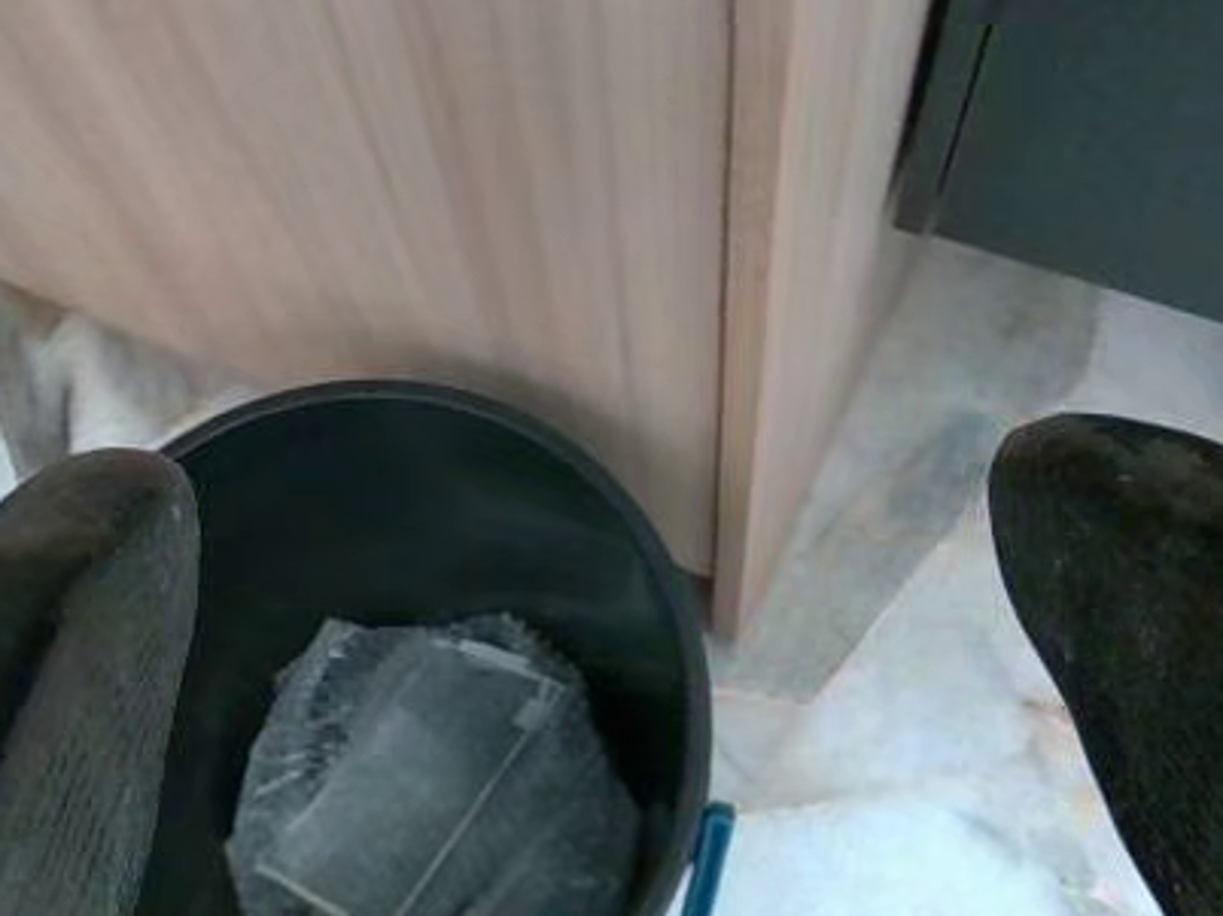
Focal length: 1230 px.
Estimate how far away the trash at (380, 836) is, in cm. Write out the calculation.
Physical span ≈ 19.0 cm
Edges: (239, 897), (600, 743)
Span in the image = sqrt((600 - 239)^2 + (897 - 743)^2) = 392 px
Distance = focal length * physical span / span in the image = 1230 * 19.0 / 392 = 59.6 cm
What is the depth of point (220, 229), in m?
0.604
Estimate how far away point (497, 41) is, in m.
0.369
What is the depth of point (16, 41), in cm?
53.0
